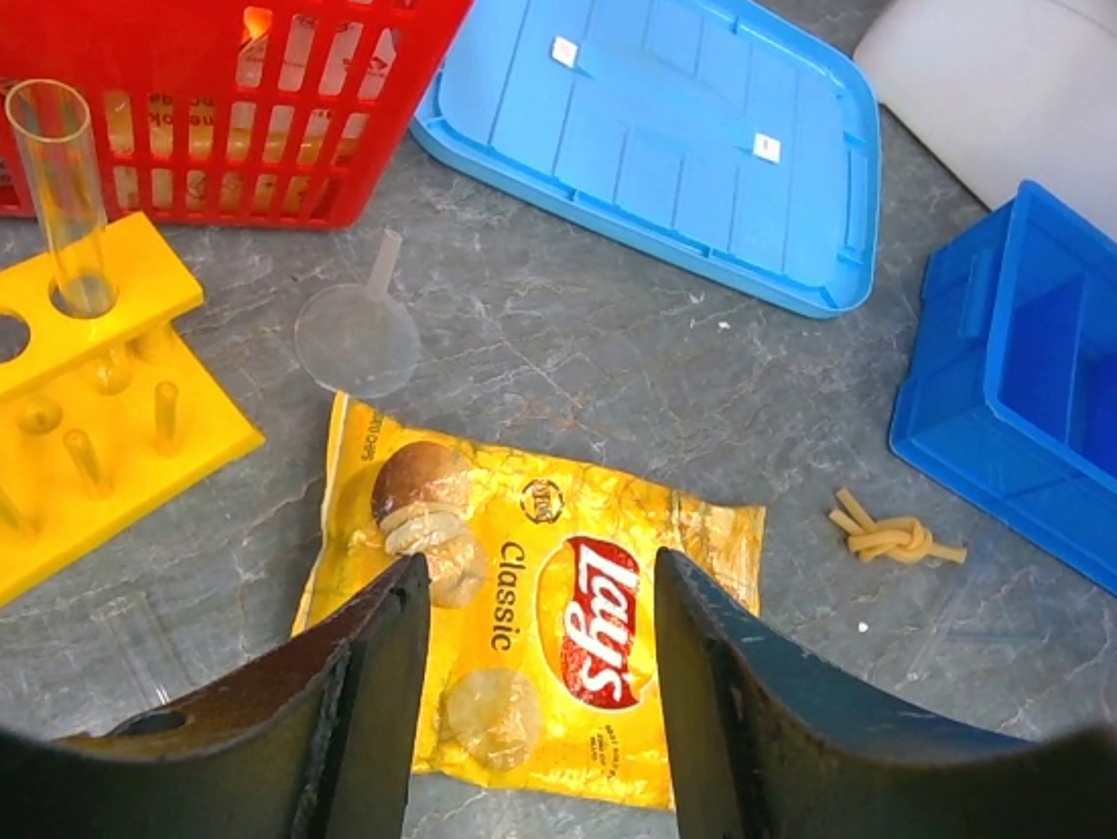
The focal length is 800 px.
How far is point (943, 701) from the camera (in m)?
0.482
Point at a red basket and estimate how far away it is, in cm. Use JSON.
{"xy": [275, 92], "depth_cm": 29.9}
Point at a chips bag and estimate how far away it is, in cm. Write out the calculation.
Pixel: (541, 697)
Edge pixels: (471, 781), (558, 459)
Apparent size = sqrt((558 - 471)^2 + (781 - 459)^2) = 334 px
Real size: about 16.2 cm
Depth = focal length * real size / apparent size = 800 * 16.2 / 334 = 38.8 cm
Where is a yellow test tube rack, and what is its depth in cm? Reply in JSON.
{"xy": [25, 458], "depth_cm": 32.6}
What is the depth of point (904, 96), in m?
0.619
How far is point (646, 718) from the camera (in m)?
0.389
